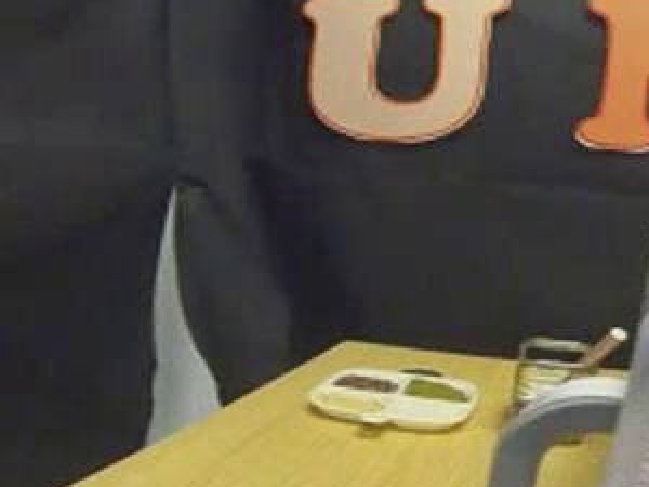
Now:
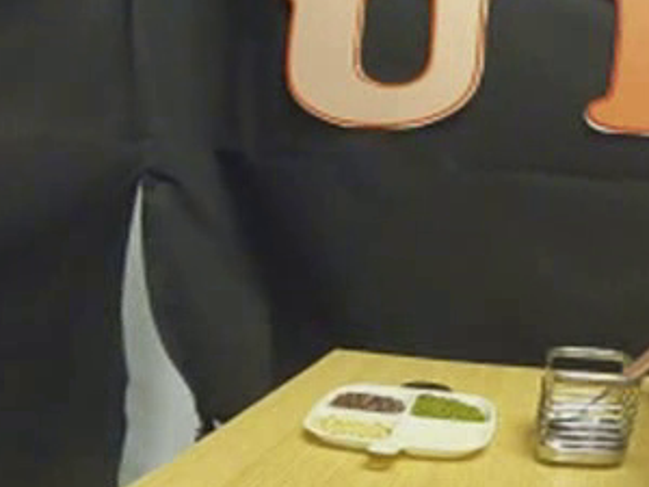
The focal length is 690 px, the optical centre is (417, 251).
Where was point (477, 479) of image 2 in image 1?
[456, 448]
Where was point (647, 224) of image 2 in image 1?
[631, 231]
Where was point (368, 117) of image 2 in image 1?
[381, 132]
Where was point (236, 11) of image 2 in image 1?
[263, 29]
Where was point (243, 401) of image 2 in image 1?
[255, 383]
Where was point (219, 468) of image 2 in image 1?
[228, 435]
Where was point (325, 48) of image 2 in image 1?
[343, 68]
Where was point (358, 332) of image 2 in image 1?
[366, 322]
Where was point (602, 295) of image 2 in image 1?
[589, 294]
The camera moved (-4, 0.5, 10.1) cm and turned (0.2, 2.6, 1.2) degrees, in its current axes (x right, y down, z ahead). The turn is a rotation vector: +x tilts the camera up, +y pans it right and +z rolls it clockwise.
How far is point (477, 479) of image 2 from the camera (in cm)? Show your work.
Same point in image 1: (456, 448)
Lens distortion: too large to triangulate
Estimated depth ≈ 52.9 cm
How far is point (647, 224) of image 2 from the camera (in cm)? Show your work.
Same point in image 1: (631, 231)
Lens distortion: too large to triangulate
Estimated depth ≈ 85.5 cm
